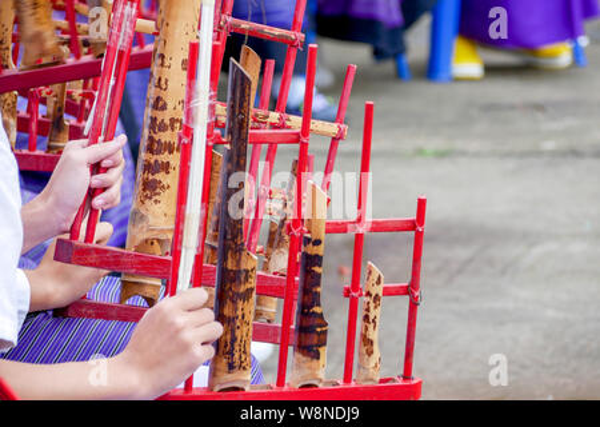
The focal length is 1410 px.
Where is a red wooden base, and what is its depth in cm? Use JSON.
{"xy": [315, 392], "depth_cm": 149.3}
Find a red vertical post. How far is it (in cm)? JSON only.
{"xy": [298, 220], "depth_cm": 148.8}
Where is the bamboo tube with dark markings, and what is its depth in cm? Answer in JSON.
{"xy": [235, 251], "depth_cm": 143.3}
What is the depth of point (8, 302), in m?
1.422
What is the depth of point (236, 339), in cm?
145.5
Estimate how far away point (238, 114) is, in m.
1.411
